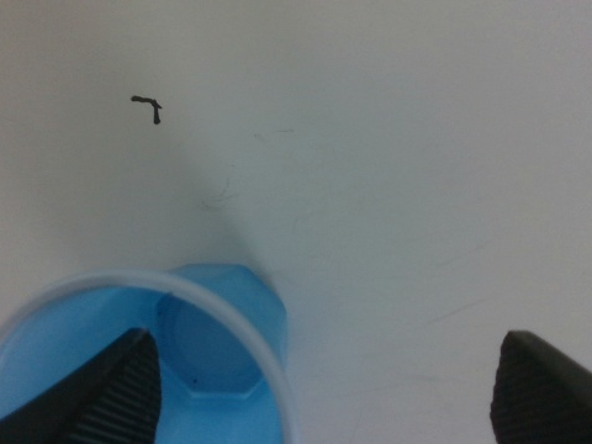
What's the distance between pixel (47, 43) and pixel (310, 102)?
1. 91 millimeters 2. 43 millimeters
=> 1
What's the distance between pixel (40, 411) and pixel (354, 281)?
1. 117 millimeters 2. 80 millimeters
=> 1
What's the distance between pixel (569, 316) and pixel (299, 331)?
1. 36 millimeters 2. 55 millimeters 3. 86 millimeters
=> 3
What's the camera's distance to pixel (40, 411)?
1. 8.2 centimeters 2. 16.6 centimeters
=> 1
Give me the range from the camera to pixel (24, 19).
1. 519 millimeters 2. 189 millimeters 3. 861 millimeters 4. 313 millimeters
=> 2
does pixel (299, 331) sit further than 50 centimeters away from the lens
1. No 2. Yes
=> 1
